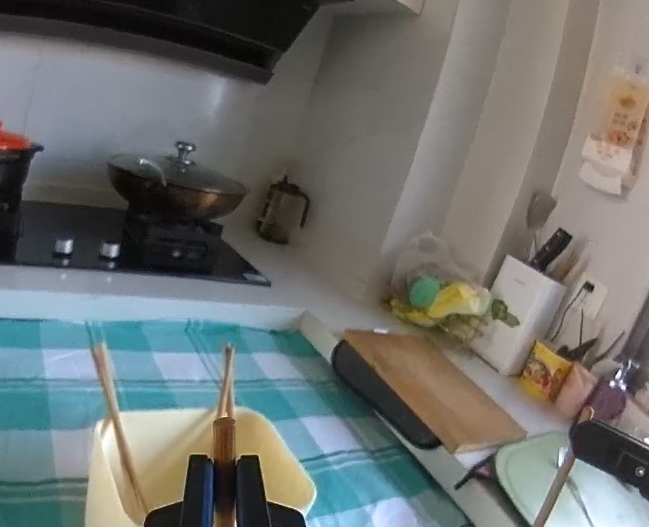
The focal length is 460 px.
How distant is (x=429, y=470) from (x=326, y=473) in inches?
6.61

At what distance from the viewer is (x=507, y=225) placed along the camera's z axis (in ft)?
3.399

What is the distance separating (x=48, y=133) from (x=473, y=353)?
117.8 centimetres

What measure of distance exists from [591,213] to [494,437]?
0.666 metres

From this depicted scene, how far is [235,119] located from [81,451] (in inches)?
41.74

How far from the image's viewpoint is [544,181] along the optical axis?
3.502 feet

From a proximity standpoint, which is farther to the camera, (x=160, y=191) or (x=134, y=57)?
(x=134, y=57)

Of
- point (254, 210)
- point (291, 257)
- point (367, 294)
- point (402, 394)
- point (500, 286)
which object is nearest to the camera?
point (402, 394)

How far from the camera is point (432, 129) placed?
3.378 ft

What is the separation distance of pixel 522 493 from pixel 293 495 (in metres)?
0.372

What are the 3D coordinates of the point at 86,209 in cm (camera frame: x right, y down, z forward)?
(-57.7, -15.4, 103.3)

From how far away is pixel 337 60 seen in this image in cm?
128.2

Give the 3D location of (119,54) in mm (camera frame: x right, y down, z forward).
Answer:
(-484, -566, 1025)

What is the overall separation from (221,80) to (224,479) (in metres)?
1.265

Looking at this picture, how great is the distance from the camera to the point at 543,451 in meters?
0.670

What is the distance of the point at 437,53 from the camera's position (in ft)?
3.262

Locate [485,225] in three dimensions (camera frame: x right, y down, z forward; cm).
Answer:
(39.3, -10.4, 107.9)

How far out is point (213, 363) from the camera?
69.7 cm

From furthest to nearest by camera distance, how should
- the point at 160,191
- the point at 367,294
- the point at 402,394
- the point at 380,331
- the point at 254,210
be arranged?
the point at 254,210 > the point at 367,294 > the point at 380,331 > the point at 160,191 > the point at 402,394

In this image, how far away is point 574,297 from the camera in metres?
0.997

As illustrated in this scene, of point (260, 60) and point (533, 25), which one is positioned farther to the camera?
point (260, 60)

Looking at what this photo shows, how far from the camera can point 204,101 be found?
47.42 inches

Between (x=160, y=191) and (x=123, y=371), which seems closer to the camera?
(x=123, y=371)
